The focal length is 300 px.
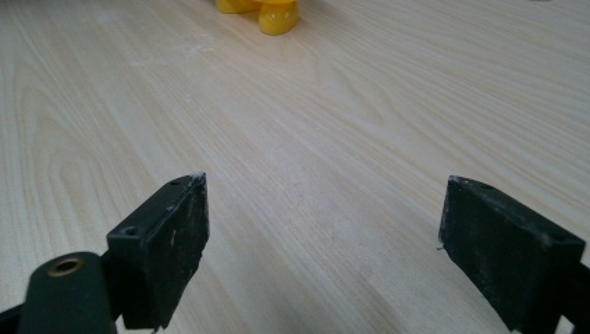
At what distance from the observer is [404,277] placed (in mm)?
131

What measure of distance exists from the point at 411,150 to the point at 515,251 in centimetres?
11.4

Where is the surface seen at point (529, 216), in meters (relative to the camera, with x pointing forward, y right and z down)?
(0.069, 0.054, 0.011)

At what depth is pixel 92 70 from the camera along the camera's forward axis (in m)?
0.232

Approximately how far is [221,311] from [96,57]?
0.753 feet

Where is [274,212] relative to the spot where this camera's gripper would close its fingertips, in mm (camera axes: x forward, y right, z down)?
(41, -19, 16)

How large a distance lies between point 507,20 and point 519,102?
0.122 meters

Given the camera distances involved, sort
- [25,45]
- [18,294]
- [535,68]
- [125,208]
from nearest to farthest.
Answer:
[18,294] → [125,208] → [535,68] → [25,45]

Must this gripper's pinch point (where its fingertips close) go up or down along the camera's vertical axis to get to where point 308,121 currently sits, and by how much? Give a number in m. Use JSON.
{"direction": "up", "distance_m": 0.035}

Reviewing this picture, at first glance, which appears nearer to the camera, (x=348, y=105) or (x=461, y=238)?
(x=461, y=238)

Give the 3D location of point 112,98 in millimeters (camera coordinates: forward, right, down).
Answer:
(211, -128, -48)

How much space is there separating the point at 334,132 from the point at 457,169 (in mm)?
72

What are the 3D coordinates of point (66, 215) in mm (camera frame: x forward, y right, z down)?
(153, -117, 25)

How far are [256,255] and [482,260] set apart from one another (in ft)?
0.299

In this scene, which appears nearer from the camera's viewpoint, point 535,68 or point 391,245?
point 391,245

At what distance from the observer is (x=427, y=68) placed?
0.228 metres

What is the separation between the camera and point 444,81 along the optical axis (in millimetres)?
218

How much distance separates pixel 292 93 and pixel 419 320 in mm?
153

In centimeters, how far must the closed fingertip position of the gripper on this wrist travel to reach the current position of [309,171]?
5.6

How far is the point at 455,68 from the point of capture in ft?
0.745

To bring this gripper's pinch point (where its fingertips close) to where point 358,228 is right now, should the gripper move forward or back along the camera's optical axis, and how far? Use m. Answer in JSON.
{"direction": "forward", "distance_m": 0.034}

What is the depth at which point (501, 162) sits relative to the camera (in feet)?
0.559

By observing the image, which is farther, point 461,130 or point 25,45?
point 25,45

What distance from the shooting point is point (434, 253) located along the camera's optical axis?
13.8 cm

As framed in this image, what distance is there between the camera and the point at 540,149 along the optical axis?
0.577 feet

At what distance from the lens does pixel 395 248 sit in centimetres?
14.0

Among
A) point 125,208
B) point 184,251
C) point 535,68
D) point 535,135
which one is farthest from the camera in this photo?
point 535,68
